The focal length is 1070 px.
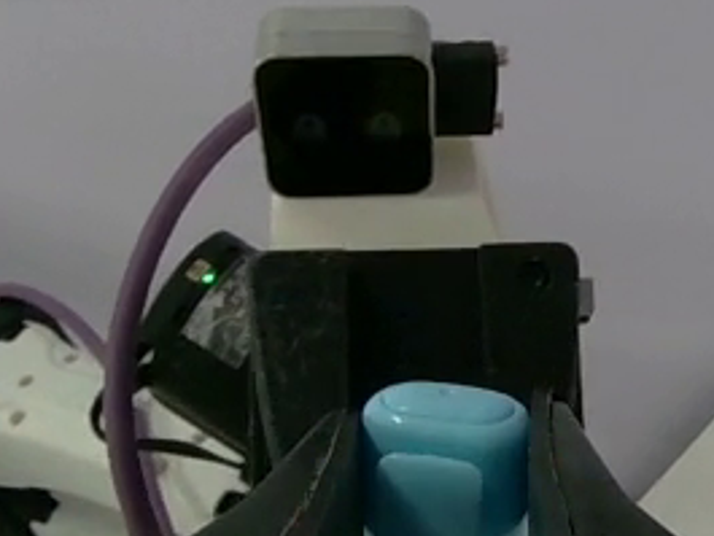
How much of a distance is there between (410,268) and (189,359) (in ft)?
0.320

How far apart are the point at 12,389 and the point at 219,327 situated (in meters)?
0.195

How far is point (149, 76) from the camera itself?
746 mm

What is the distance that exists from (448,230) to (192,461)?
0.175 meters

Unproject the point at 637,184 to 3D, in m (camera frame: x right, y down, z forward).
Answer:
(0.196, -0.058, 0.730)

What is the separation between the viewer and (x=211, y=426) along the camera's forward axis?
326 millimetres

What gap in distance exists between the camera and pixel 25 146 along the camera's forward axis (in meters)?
0.764

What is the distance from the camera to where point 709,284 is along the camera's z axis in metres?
0.742

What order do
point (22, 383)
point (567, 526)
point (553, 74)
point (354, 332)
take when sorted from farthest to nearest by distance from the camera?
1. point (553, 74)
2. point (22, 383)
3. point (354, 332)
4. point (567, 526)

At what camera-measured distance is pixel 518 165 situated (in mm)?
736

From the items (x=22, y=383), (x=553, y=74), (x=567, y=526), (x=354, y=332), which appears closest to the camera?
(x=567, y=526)

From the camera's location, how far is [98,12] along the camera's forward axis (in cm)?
73.5

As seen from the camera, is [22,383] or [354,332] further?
[22,383]

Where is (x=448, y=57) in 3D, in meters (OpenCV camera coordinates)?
(0.022, -0.050, 0.256)

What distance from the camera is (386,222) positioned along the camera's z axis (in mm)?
270

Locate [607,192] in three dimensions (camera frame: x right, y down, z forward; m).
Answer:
(0.176, -0.053, 0.733)

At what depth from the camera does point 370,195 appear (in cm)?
27.5

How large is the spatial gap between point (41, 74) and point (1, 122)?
0.045 m

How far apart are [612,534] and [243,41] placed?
2.203 feet

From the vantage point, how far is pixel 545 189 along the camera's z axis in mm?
738

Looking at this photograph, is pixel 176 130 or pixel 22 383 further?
pixel 176 130

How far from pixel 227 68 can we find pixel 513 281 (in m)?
0.536

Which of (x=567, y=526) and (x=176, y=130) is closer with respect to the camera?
(x=567, y=526)
